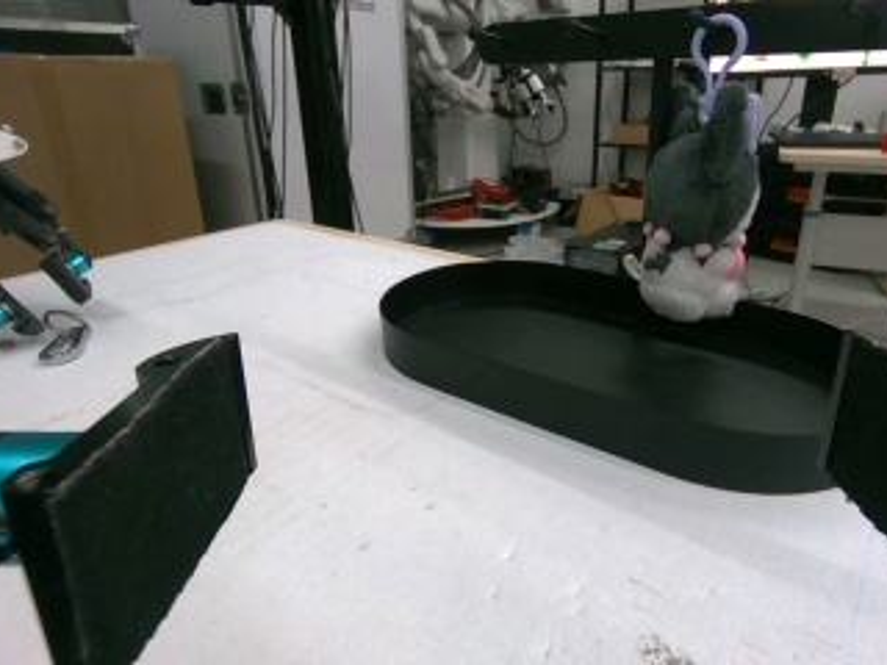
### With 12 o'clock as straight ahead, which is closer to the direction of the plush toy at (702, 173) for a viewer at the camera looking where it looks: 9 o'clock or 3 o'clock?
3 o'clock

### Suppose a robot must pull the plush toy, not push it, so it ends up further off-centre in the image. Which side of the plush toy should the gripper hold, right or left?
right

